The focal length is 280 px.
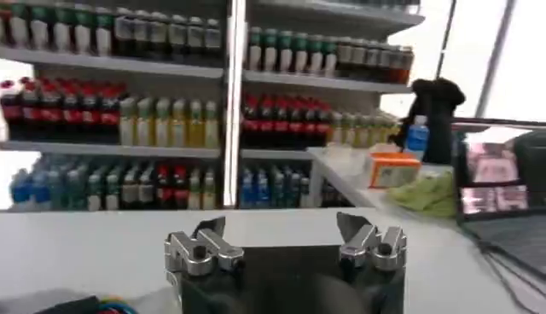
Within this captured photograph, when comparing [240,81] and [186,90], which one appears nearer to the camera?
[240,81]

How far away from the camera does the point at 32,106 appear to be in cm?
115.4

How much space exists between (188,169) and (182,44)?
57.5 cm

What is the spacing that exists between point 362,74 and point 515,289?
1.152 m

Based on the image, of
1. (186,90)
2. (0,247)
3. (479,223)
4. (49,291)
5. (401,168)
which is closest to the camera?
(49,291)

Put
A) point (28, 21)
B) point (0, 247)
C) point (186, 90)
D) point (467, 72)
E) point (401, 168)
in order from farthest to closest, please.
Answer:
point (467, 72), point (186, 90), point (28, 21), point (401, 168), point (0, 247)

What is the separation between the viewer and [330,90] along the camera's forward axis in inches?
65.85

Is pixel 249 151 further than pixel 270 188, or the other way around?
pixel 270 188

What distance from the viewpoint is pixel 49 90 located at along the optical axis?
3.879 ft

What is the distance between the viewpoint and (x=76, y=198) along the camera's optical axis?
4.132ft

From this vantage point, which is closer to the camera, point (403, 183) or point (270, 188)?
point (403, 183)

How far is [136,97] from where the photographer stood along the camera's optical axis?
1.276m

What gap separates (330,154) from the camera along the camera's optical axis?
3.680ft

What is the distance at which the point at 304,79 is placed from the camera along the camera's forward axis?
130.0 cm

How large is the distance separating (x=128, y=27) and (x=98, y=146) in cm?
51.0

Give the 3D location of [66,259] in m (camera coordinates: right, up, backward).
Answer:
(-0.307, -0.143, -0.409)

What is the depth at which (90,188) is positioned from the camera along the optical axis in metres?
1.260

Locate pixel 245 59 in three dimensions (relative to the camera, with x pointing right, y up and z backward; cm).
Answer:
(-12.7, 41.9, -115.0)

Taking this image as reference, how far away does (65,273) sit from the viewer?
383 millimetres

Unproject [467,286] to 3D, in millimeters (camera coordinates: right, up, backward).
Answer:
(297, -192, -434)

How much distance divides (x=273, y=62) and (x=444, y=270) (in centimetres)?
104.9

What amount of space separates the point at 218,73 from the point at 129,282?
1017 mm

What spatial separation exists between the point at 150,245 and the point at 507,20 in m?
2.679
